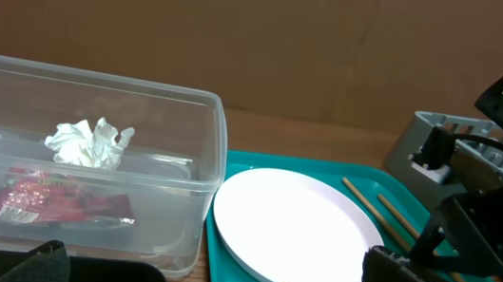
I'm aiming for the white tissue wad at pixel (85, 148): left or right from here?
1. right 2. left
2
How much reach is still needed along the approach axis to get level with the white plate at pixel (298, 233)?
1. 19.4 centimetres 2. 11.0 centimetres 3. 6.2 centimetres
1
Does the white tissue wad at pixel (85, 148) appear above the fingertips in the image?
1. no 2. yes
2
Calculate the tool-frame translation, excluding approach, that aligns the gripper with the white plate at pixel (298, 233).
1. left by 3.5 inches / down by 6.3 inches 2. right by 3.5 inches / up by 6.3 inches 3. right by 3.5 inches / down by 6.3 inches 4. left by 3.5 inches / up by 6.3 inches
3
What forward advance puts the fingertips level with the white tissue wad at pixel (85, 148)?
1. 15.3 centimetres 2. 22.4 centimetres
2
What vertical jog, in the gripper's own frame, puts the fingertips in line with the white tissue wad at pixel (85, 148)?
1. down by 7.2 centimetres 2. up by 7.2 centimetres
1
